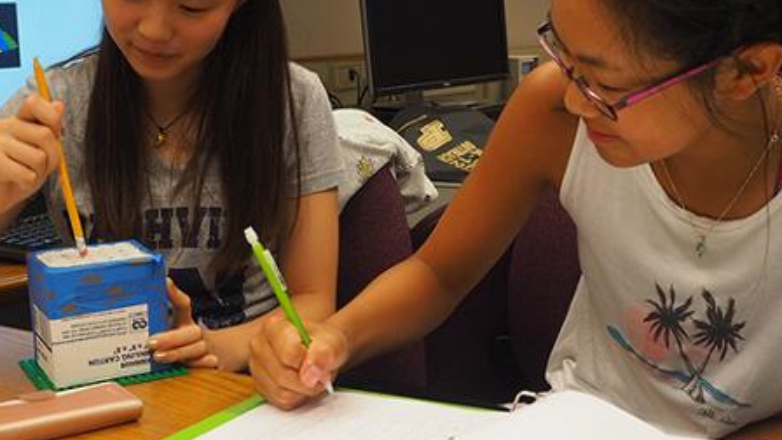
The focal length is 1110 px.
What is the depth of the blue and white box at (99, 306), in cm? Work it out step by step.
Edge pixels: (98, 244), (98, 382)
True size ≈ 12.1 cm
Apparent size = 382 - 244 = 138 px
Distance = focal length × true size / apparent size = 1110 × 12.1 / 138 = 97.3 cm
